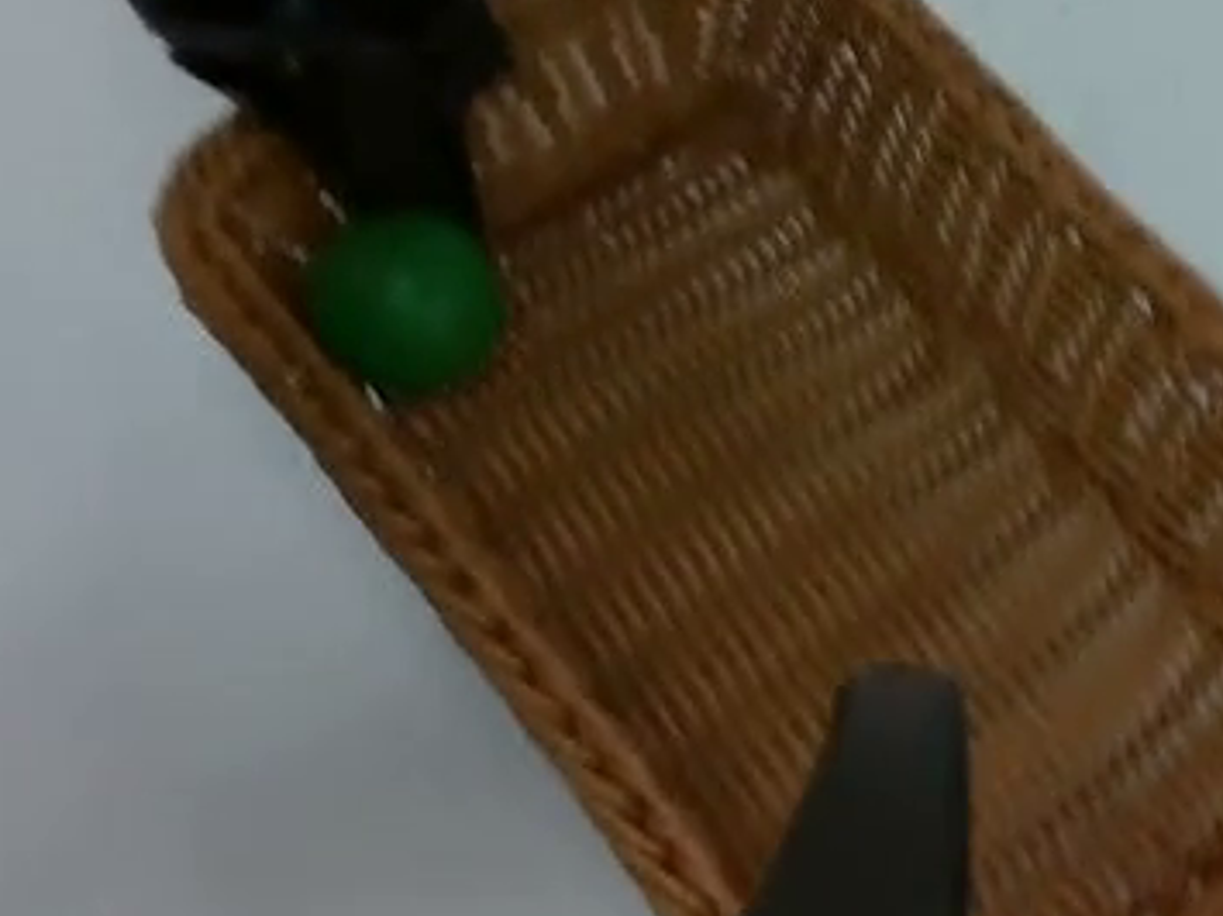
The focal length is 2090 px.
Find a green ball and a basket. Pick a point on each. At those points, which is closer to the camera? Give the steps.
Green ball: pixel (401, 294), depth ~ 50.2 cm
Basket: pixel (852, 387), depth ~ 56.8 cm
Comparison: 50.2 < 56.8
Answer: green ball
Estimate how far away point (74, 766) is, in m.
0.493
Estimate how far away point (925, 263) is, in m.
0.581
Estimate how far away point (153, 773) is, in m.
0.494
